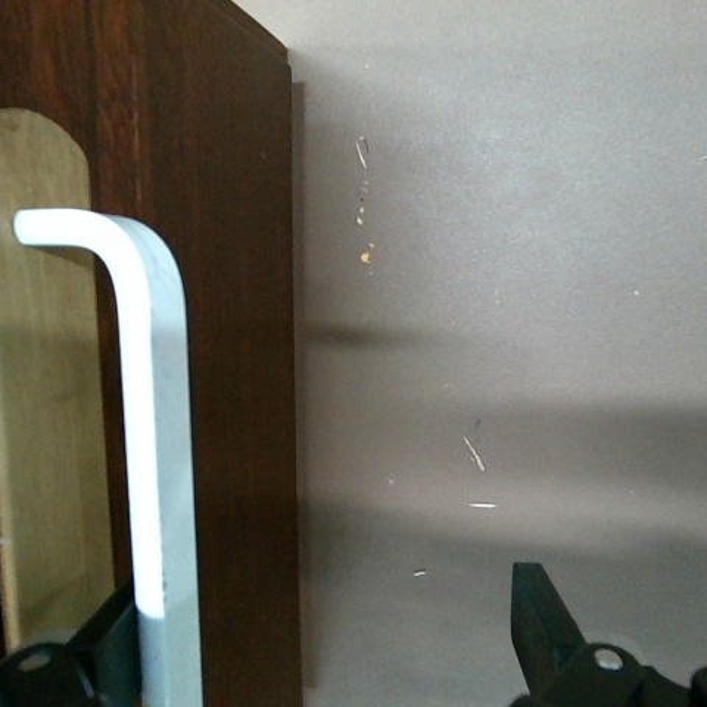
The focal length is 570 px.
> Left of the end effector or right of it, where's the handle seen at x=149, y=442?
I'm going with left.
